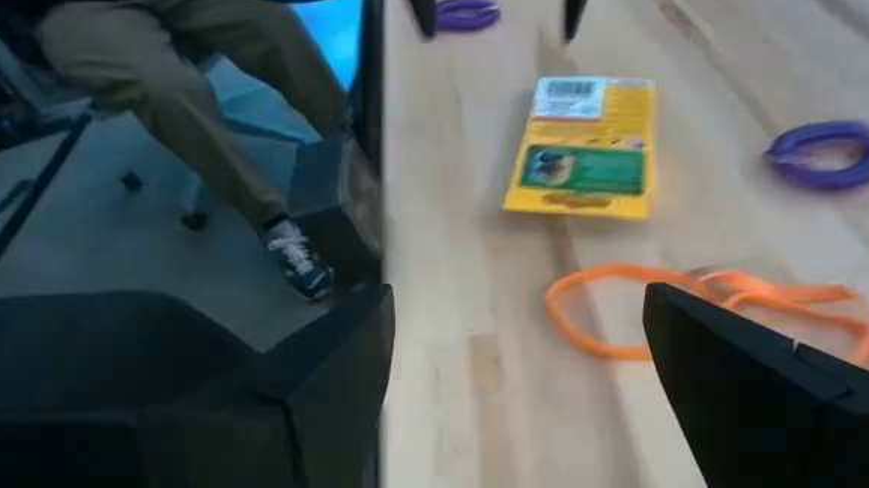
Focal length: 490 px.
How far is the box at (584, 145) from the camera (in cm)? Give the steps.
Real size: about 7.1 cm
Edges: (521, 141), (653, 150)
Apparent size = sqrt((653 - 521)^2 + (150 - 141)^2) = 132 px
Depth = focal length * real size / apparent size = 490 * 7.1 / 132 = 26.4 cm
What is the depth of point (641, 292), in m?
0.215
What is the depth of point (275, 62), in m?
1.242
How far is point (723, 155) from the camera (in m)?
0.260
